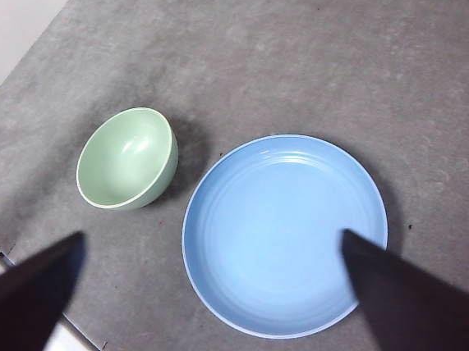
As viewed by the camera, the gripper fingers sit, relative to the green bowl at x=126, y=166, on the right.
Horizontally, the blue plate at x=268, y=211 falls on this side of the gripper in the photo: right
